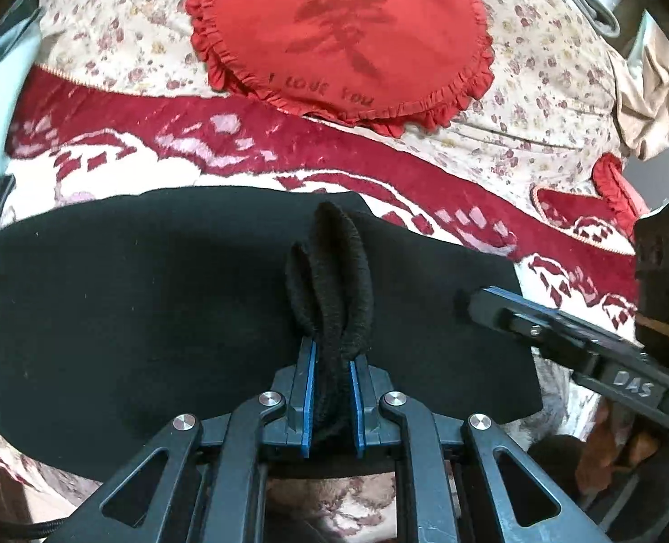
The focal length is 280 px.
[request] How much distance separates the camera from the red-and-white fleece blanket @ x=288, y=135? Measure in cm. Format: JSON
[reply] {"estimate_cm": 22.6}
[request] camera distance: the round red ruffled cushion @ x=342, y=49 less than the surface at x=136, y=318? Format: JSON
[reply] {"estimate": false}
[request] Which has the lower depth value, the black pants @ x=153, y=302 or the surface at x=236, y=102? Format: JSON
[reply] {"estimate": "black pants @ x=153, y=302"}
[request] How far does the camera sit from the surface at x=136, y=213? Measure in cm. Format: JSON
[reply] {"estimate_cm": 11.2}
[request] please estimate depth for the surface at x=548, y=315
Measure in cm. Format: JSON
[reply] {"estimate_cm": 10.5}
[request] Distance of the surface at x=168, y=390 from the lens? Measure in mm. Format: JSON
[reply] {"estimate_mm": 91}
